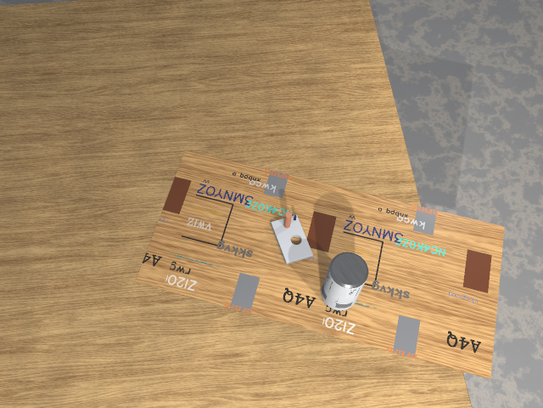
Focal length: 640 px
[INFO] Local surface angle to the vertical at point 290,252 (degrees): 90 deg
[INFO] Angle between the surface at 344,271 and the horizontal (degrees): 0 deg
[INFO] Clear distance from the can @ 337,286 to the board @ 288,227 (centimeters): 5.5 cm
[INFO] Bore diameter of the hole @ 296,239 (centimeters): 2.1 cm
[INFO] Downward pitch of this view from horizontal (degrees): 61 deg
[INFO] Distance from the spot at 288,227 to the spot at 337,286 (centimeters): 19.9 cm
